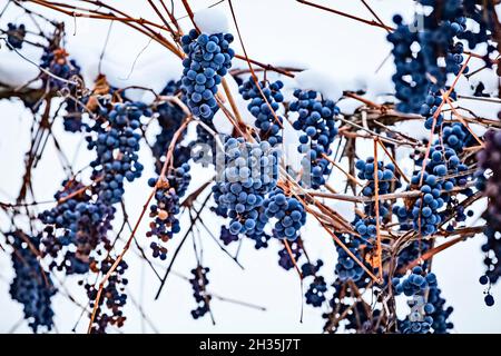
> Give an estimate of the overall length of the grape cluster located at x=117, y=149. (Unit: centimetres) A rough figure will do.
13 cm
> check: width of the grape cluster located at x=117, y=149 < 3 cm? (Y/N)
N
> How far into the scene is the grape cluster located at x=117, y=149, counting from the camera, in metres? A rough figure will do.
1.27 m
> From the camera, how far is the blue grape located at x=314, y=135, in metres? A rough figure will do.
1.17 m
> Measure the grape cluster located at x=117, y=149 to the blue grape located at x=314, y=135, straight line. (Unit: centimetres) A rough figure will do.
28 cm
